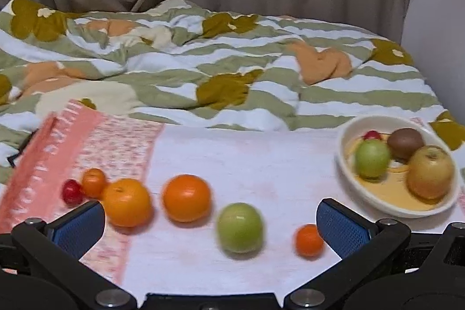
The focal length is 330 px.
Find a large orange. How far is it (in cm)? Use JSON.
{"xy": [187, 193], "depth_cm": 36.0}
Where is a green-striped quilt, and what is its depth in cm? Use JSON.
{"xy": [182, 63], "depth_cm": 98.1}
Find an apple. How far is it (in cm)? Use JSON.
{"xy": [430, 170], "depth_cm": 35.5}
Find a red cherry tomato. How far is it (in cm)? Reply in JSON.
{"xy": [71, 191], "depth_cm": 38.0}
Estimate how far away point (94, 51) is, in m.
1.03
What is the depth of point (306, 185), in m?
0.42
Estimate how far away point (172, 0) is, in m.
1.40
